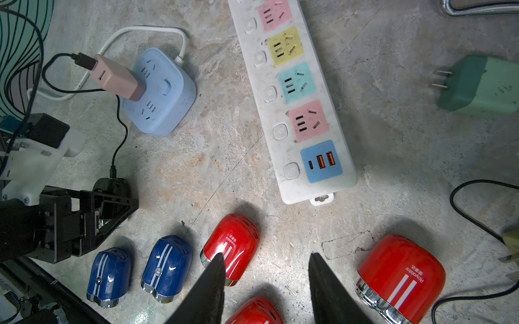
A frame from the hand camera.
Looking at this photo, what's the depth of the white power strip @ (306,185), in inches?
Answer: roughly 7.4 in
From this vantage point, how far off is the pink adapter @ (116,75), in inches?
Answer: roughly 8.5 in
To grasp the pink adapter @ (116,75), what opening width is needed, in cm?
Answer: roughly 3.4 cm
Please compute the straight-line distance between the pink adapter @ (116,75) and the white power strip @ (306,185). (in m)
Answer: roughly 0.251 m
